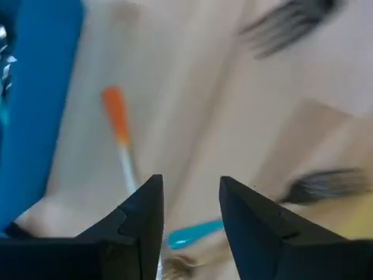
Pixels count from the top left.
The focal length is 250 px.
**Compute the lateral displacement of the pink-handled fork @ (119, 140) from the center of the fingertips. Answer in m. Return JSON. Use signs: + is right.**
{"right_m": -0.059}

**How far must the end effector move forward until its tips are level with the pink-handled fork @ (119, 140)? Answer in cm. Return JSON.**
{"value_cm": 13.2}

